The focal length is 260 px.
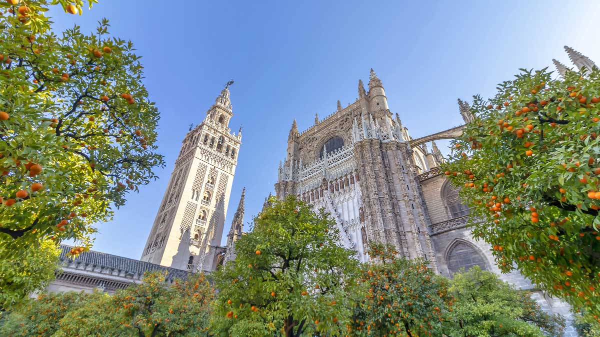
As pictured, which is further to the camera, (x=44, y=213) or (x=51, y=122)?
(x=44, y=213)

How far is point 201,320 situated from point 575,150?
1279cm

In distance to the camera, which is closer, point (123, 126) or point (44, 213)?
point (44, 213)

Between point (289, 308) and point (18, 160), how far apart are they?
6129 millimetres

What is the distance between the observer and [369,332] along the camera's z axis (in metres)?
7.95

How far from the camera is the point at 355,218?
790 inches

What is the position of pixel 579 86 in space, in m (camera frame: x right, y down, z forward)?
(3.93, -1.15, 3.69)

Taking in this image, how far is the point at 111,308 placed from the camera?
10.7m

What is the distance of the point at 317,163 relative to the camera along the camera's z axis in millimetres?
26875

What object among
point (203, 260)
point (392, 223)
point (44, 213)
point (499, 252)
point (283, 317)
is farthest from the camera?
point (203, 260)

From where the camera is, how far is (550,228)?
3.30 m

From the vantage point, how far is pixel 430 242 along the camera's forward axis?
16406 millimetres

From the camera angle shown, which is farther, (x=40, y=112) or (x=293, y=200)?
(x=293, y=200)

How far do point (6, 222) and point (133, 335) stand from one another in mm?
9546

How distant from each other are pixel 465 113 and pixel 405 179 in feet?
28.8

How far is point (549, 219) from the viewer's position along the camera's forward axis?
11.4ft

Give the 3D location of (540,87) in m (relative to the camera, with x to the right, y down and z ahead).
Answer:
(3.95, -1.34, 4.30)

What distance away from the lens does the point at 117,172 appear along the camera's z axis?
207 inches

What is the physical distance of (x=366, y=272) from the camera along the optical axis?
30.9 feet

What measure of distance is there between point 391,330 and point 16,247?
8.76 metres

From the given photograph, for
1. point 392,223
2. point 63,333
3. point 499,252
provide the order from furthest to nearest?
point 392,223, point 63,333, point 499,252

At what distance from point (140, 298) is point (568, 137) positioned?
44.5ft

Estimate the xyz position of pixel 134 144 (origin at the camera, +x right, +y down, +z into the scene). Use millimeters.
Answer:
(-3483, -515, 5504)
